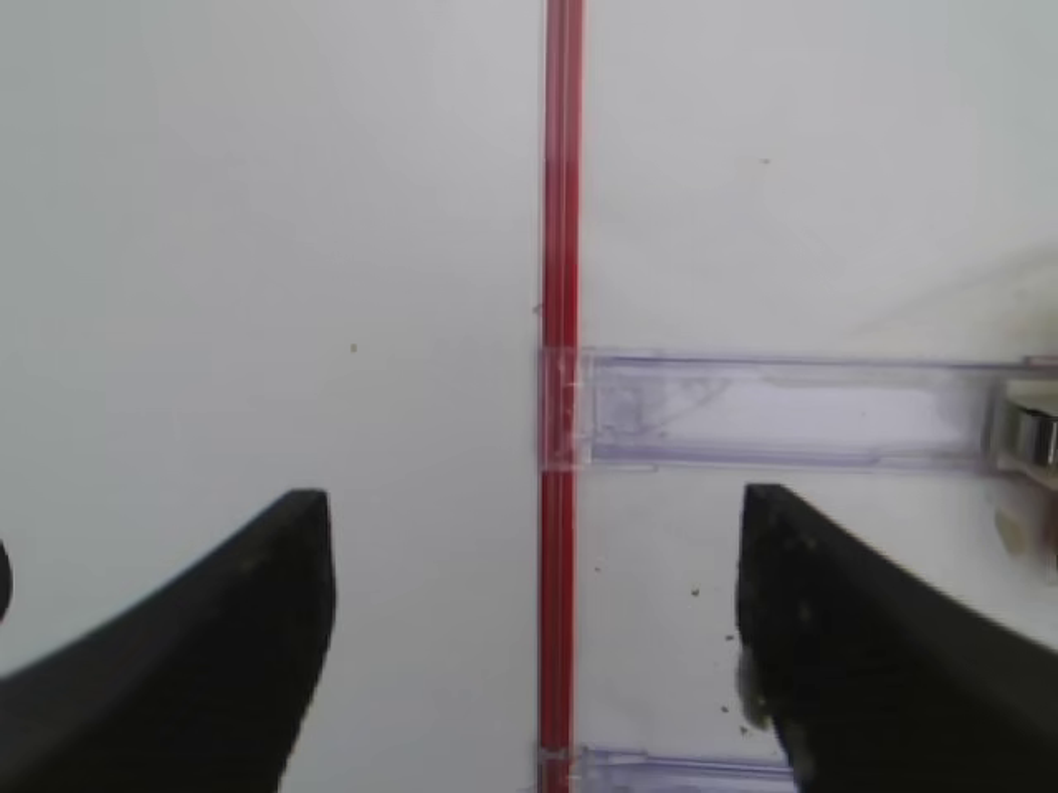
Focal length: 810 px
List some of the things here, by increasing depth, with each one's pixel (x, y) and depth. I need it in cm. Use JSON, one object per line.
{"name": "red strip", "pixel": [559, 311], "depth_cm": 24.9}
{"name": "clear plastic strip", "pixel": [633, 410], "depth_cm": 25.3}

